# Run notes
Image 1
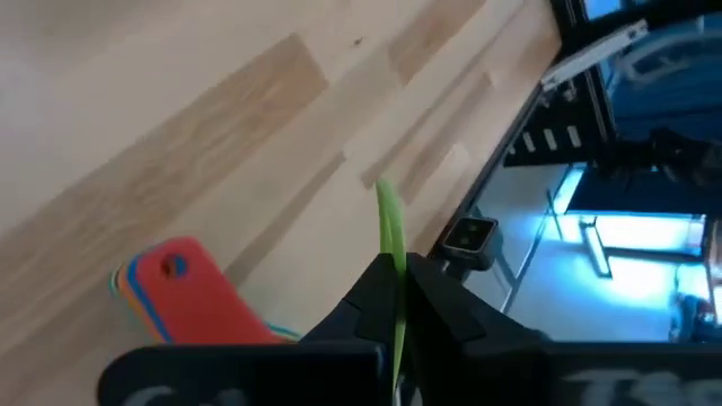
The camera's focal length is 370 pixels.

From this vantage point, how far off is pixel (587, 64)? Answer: 53.5 cm
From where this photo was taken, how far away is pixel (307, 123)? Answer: 28.0 cm
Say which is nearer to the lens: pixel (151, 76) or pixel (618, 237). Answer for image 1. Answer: pixel (151, 76)
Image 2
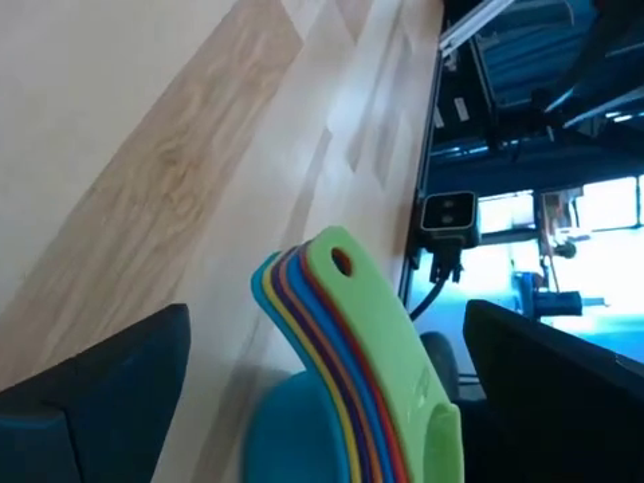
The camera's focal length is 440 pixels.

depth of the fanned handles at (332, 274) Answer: 14.0 cm
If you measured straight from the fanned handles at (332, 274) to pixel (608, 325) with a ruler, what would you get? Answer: 418.0 cm
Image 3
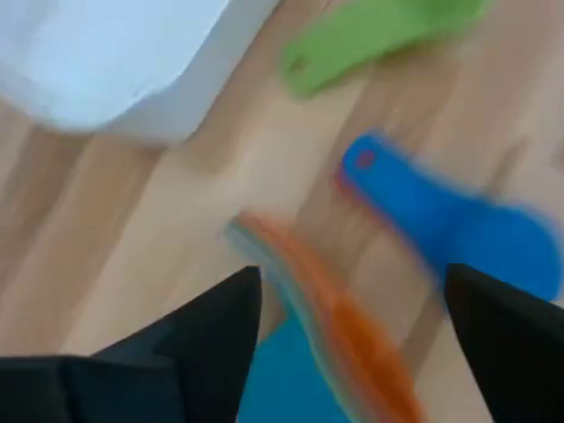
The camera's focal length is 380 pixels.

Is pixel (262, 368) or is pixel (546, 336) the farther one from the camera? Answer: pixel (262, 368)
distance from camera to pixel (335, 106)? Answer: 22.6 cm
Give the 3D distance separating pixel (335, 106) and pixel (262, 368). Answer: 15.6 cm
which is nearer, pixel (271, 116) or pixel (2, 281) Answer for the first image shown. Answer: pixel (2, 281)
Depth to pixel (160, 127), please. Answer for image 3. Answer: 19.1 cm
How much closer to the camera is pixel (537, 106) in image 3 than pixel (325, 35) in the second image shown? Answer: 8.7 cm
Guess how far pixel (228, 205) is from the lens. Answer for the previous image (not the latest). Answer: 18.3 cm
